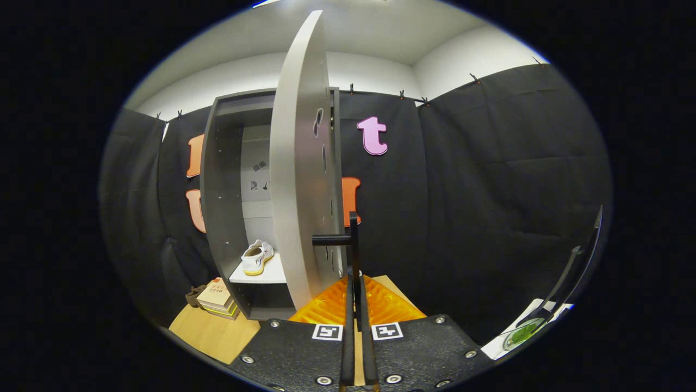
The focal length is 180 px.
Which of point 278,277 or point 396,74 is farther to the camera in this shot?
point 396,74

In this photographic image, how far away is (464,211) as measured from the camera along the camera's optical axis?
0.866 m

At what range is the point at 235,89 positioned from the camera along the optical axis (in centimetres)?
70.7

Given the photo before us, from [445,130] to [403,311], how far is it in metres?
1.159

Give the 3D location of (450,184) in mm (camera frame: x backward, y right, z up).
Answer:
(-942, 578, 124)

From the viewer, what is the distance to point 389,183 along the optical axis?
103.1cm

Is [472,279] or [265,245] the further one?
[472,279]

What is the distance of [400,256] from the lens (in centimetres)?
107.6

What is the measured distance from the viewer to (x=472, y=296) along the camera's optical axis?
2.456ft

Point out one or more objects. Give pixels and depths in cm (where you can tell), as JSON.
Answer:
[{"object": "dark shoe cabinet", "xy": [221, 201], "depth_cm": 43.3}, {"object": "wooden floor", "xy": [215, 332]}, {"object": "pale shelf", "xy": [267, 275], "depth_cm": 42.9}]

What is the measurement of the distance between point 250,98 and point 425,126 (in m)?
1.093

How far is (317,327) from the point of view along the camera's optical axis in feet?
0.212

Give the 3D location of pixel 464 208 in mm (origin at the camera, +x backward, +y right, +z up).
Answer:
(-865, 624, -36)

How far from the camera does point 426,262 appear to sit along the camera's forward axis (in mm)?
1120

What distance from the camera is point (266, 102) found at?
0.401 metres

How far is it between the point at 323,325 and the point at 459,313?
128.5 centimetres

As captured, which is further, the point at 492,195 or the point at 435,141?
the point at 435,141

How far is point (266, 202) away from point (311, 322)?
2.149 feet
